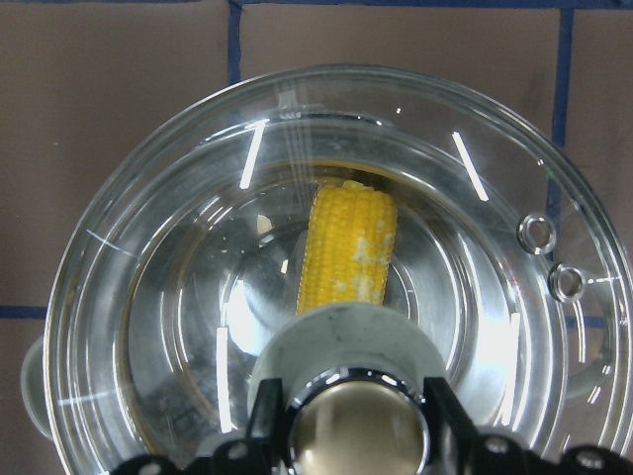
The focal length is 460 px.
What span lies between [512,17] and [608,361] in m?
0.25

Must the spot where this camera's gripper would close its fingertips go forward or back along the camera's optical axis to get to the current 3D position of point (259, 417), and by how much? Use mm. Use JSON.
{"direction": "back", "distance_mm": 31}

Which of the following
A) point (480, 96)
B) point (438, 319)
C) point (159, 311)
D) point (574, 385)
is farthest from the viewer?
point (438, 319)

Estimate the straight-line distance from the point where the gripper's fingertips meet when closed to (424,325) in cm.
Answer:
15.9

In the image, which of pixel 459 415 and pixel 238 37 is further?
pixel 238 37

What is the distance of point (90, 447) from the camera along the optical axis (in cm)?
19.7

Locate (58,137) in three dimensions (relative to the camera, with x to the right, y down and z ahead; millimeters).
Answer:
(-195, -76, 345)

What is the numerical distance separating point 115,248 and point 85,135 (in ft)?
0.63

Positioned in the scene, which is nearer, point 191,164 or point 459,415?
point 459,415

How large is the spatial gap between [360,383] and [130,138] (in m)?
0.29

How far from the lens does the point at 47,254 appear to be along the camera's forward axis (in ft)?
1.16

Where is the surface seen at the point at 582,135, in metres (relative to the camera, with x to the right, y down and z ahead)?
(0.195, -0.076, 0.340)

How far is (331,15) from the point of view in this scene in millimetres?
334

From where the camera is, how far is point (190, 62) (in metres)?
0.34

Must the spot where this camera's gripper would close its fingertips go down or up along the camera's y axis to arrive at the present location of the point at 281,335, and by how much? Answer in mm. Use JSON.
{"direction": "up", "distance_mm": 24}

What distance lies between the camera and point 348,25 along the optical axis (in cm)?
33.5

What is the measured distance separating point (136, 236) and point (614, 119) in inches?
13.39

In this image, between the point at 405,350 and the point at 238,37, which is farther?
the point at 238,37

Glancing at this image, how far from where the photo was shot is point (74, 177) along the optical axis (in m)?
0.35

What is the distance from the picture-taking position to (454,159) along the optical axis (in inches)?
8.10

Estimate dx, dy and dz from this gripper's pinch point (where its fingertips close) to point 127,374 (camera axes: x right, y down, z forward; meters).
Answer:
(-0.101, 0.006, 0.054)

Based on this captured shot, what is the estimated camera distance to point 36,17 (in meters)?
0.34

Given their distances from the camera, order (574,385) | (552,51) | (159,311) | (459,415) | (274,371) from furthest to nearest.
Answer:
(552,51), (159,311), (574,385), (274,371), (459,415)

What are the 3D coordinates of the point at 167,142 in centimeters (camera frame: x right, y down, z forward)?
(-6.1, -3.8, 18.7)

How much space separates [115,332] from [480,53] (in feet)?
0.99

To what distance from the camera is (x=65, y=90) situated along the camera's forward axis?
34.1 cm

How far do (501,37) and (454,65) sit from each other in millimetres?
40
